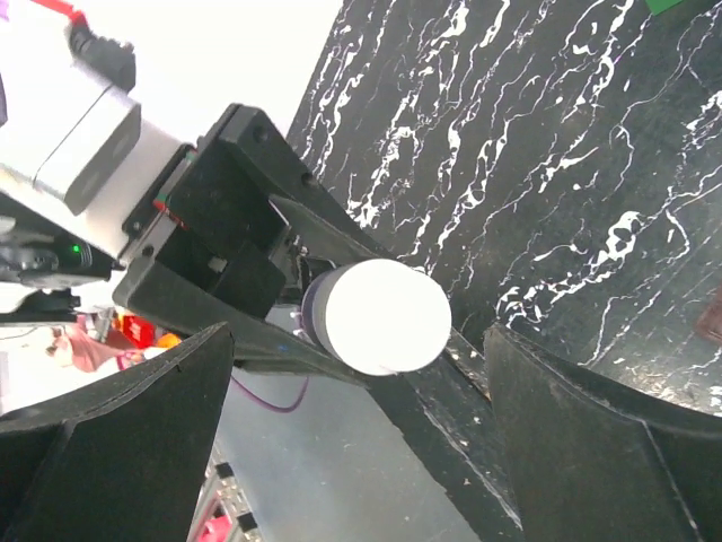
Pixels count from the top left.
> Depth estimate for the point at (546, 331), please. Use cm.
43.3 cm
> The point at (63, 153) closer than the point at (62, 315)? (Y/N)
Y
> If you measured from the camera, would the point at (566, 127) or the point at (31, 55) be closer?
the point at (31, 55)
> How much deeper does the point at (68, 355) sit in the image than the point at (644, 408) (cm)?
119.1 cm
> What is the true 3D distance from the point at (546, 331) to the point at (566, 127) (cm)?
20.0 cm
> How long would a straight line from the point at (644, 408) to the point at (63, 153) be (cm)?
17.0 cm
